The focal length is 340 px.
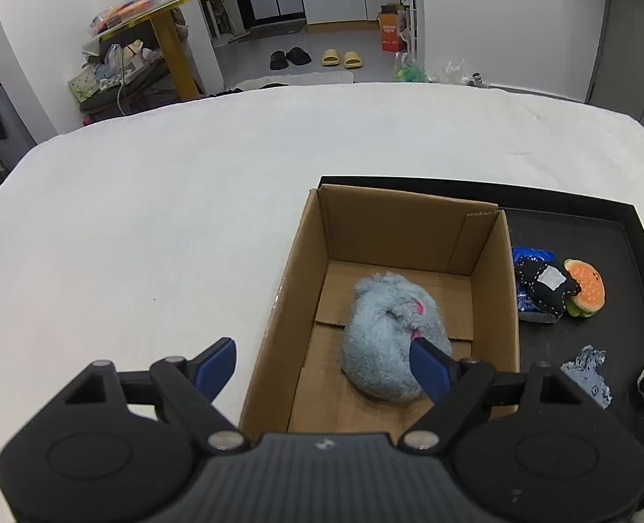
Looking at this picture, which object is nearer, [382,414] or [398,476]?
[398,476]

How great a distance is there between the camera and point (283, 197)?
1.366 ft

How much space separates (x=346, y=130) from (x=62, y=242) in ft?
1.707

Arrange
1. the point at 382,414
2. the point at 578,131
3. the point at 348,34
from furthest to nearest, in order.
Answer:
the point at 348,34, the point at 578,131, the point at 382,414

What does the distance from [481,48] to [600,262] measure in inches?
54.09

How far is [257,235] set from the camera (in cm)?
38.4

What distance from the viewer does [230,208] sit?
41.9 centimetres

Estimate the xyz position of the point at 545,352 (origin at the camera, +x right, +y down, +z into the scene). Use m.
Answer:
(0.203, 0.082, 0.245)

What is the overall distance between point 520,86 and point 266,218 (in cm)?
158.5

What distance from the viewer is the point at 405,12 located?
141.9 cm

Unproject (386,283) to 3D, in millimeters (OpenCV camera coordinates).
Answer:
(47, 16, 239)

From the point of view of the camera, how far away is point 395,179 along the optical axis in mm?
355

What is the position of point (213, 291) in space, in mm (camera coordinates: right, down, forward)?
(-116, 32, 343)

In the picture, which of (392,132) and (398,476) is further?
(392,132)

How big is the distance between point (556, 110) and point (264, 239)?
601 mm

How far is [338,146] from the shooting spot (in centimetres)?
46.9

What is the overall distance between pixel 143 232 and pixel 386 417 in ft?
1.279

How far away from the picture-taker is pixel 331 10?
2.068 m

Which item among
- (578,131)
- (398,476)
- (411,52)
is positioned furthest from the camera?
(411,52)

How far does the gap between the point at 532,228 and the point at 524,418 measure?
34.0cm

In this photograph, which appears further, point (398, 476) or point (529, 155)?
point (529, 155)

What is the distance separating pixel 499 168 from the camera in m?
0.403

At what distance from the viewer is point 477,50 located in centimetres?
118.2
